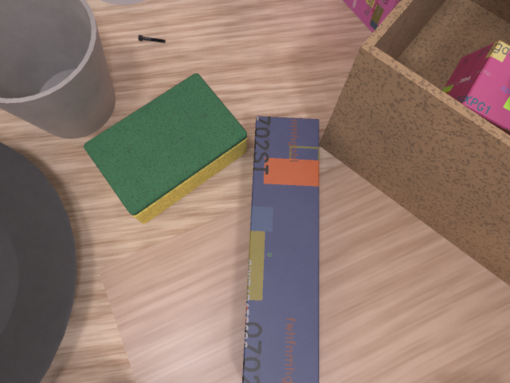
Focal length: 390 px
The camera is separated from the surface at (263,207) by 25.3 centimeters.
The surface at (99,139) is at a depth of 27.1 centimeters.
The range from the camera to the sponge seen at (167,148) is 27.0 centimeters.
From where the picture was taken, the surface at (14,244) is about 27.7 centimeters away.
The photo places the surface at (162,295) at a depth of 27.3 centimeters.
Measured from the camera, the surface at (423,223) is 29.1 centimeters away.
